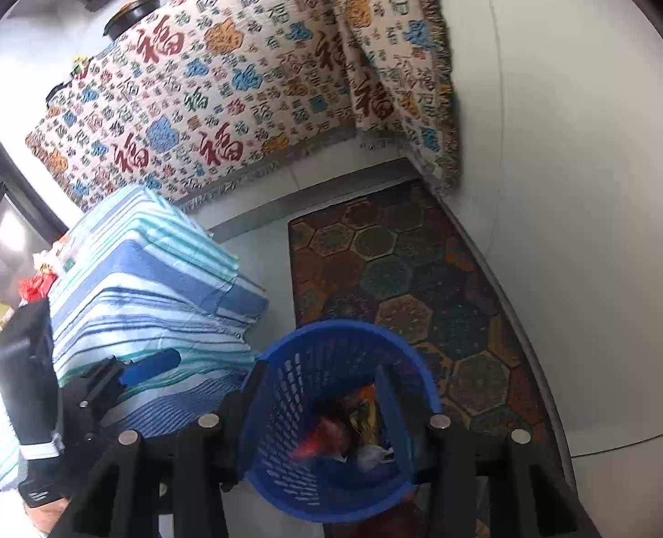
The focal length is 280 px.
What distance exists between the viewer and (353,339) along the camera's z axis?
377mm

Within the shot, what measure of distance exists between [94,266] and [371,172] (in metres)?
0.80

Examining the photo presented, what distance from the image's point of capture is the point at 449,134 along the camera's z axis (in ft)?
1.44

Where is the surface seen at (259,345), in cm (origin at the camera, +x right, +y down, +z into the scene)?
(-18.2, 19.3, 67.4)

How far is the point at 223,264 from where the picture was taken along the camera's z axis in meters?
0.45

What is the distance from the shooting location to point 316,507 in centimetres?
24.6

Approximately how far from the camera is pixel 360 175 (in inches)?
34.43

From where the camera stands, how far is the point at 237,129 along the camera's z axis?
655mm

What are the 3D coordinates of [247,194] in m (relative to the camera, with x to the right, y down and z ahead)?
(-0.260, -0.236, 0.833)

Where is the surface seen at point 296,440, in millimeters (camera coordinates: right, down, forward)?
(-60, 300, 423)

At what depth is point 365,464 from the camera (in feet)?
1.30

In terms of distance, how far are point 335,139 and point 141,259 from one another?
629 millimetres

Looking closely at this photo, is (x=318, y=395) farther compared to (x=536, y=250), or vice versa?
(x=318, y=395)

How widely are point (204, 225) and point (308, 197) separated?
0.37 m

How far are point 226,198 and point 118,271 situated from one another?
2.069ft

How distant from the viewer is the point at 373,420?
0.44 meters

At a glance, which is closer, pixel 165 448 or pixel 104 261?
pixel 165 448

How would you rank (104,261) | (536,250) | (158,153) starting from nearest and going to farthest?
(104,261) < (536,250) < (158,153)

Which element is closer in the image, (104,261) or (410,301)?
(104,261)

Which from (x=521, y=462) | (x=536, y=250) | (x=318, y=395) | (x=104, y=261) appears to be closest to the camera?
(x=521, y=462)

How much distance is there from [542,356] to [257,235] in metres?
0.89

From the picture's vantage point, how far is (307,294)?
0.73 meters

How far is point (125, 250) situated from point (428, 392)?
0.38m
